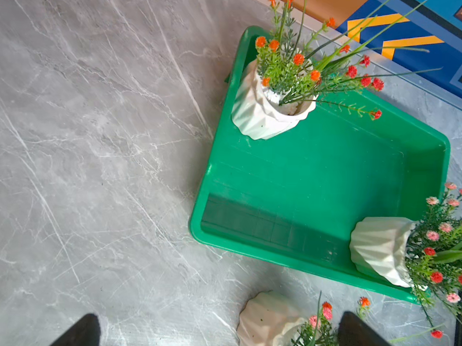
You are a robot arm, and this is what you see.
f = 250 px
> How big is the gap between the gripper tips and the white ribbed pot located at (261, 123)?
23.9 cm.
